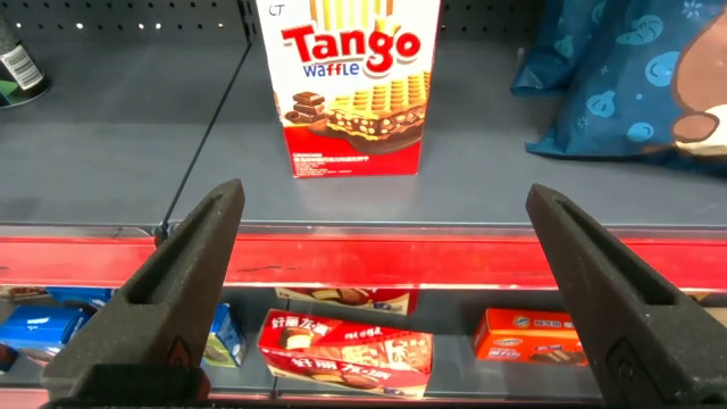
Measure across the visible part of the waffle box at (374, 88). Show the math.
Physical span ≈ 9.3 cm
Opposite edges: (274, 88), (429, 88)
Span in pixels = 429 − 274 = 155 px
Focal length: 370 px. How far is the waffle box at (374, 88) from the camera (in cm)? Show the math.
Depth = focal length × physical span / span in pixels = 370 × 9.3 / 155 = 22.2 cm
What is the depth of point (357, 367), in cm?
48.7
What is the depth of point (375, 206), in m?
0.259
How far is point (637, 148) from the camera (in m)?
0.252
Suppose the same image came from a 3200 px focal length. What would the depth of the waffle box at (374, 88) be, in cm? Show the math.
Depth = focal length × physical span / span in pixels = 3200 × 9.3 / 155 = 192.0 cm
